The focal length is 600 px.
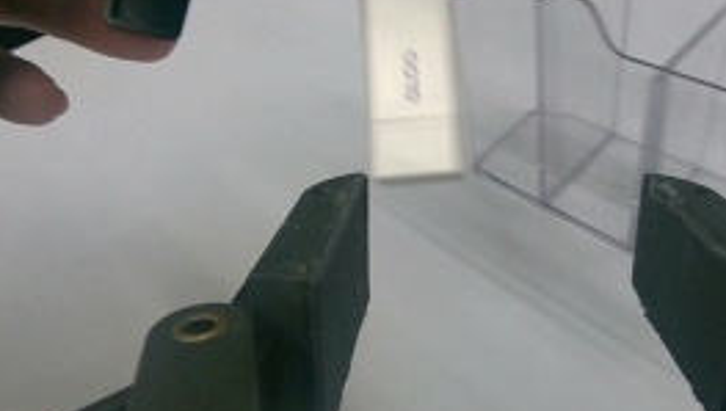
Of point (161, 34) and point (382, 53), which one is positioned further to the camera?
point (161, 34)

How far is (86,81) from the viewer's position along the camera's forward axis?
40.7cm

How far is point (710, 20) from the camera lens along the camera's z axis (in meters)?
0.192

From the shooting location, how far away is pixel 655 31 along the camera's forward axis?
210 millimetres

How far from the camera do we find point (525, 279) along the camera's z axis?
223 mm

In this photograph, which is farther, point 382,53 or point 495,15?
point 495,15

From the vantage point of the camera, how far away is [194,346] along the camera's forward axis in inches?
2.67

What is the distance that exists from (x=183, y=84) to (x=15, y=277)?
0.479 ft

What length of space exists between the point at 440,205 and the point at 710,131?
0.407ft

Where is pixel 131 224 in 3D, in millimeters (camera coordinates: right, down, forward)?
(-106, 9, 297)

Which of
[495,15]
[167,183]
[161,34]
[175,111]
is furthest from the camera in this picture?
[175,111]

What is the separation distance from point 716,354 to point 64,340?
24.8 cm

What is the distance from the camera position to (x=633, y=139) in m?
0.181

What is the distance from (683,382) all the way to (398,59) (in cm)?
14.2

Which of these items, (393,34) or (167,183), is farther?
(167,183)

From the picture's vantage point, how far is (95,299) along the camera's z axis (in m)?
0.268

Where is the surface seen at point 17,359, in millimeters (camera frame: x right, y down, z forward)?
(-132, 60, 255)

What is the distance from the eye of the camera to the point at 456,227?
250 millimetres

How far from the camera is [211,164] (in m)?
0.317

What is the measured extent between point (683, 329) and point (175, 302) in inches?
8.45

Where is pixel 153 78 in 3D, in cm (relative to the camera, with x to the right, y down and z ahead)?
(-12.9, -8.0, 39.3)

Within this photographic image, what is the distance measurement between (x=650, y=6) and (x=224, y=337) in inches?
8.05

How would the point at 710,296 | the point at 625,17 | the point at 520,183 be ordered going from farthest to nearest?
the point at 520,183 > the point at 625,17 > the point at 710,296
